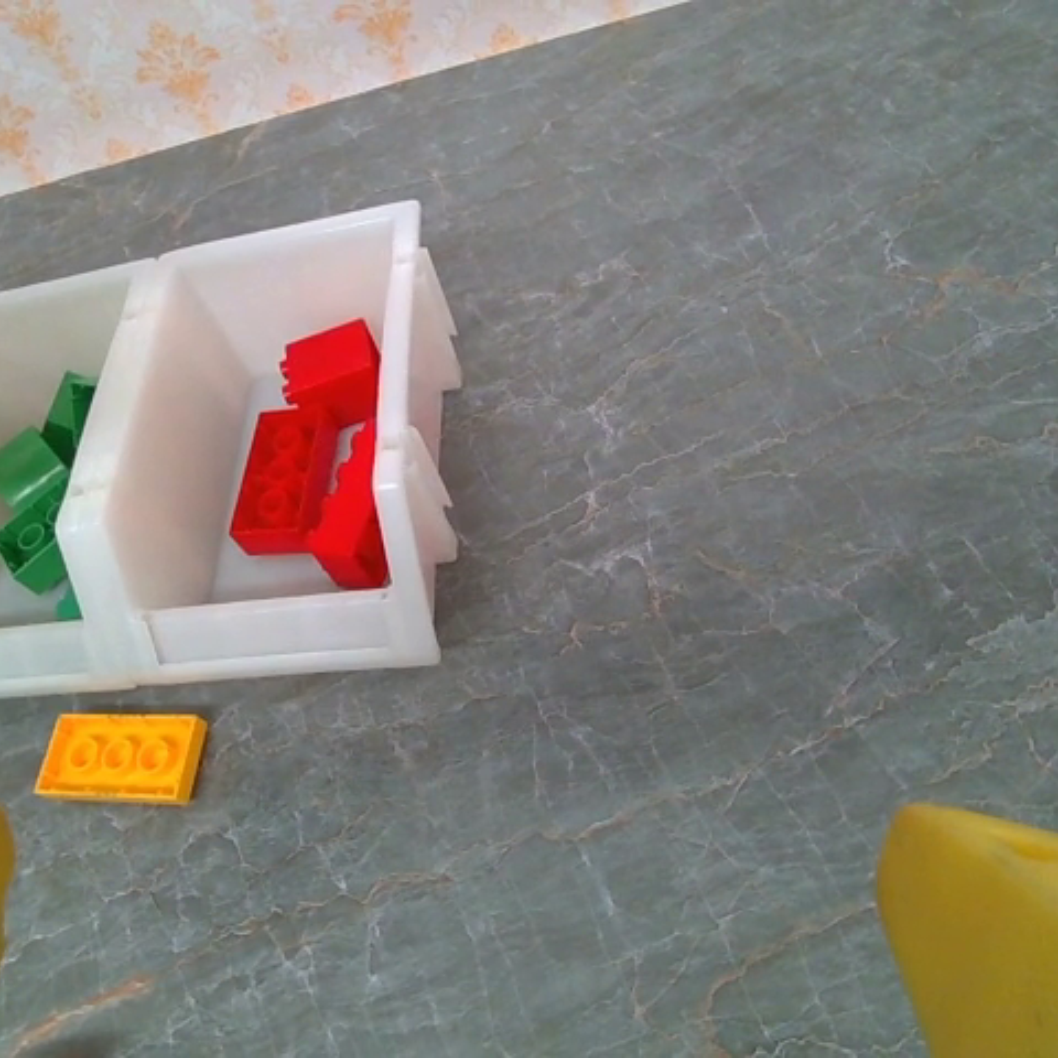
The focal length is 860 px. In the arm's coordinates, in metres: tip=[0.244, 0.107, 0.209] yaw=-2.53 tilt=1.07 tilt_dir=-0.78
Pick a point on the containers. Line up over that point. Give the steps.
Containers: at (294, 644)
Spot straight below the gripper: (654, 996)
Offset right in the image ≈ -0.105 m
Offset up in the image ≈ 0.109 m
Image right, in the arm's axes = (cos(yaw), sin(yaw)) = (cos(-2.53), sin(-2.53)) = (-0.819, -0.574)
Image up, in the arm's axes = (-sin(yaw), cos(yaw)) = (0.574, -0.819)
Move = offset right × image right + offset up × image up = -0.105 × (-0.819, -0.574) + 0.109 × (0.574, -0.819) = (0.149, -0.029) m
New position = tip + move = (0.244, 0.107) + (0.149, -0.029) = (0.393, 0.078) m
Distance to move = √(0.149² + (-0.029)²) = 0.152 m
Lined up already (within 0.02 m)? 0.152 ≥ 0.02, so no
